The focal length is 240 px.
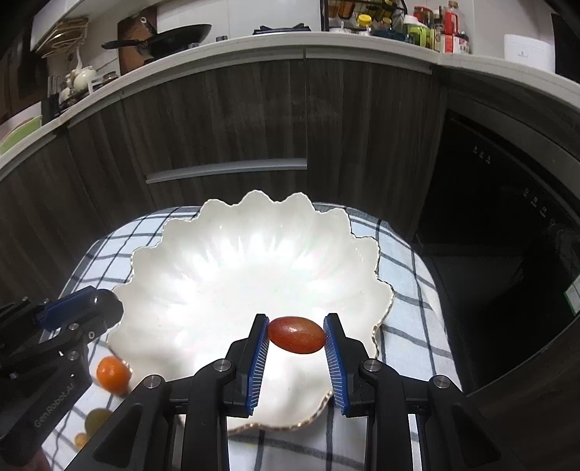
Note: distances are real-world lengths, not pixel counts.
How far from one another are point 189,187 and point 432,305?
2.569ft

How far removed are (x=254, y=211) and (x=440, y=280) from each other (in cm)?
62.3

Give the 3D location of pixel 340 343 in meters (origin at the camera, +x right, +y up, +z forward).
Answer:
(0.020, -0.042, 0.085)

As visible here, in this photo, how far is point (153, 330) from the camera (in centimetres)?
21.5

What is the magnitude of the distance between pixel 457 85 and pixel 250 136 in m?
0.604

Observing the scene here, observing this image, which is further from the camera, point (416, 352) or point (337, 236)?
point (337, 236)

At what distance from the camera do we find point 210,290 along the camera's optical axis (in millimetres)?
275

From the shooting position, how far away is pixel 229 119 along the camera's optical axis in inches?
24.29

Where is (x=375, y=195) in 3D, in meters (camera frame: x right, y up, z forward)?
(0.283, 0.138, 0.752)

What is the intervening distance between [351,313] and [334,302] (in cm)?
2.9

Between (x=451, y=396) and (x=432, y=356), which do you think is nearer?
(x=451, y=396)

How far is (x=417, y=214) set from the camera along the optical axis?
2.521ft

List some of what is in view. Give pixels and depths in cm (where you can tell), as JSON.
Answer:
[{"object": "oven", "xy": [524, 229]}, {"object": "red oval tomato", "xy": [296, 334], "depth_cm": 10.3}]

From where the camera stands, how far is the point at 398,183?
0.715 m

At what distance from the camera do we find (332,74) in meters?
0.519

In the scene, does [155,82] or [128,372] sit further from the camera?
[155,82]

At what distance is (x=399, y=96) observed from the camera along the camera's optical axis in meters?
0.530

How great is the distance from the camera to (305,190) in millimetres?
766
